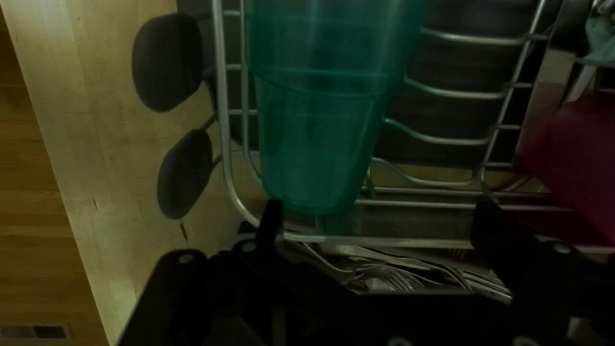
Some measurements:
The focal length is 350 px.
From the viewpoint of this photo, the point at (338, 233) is 8 in away.
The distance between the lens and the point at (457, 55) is 10 in.
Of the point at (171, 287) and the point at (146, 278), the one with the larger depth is the point at (146, 278).
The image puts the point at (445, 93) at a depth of 10 in.
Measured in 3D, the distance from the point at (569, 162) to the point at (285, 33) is 8 in.
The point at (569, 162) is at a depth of 9 in.
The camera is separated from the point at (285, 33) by 6 in.
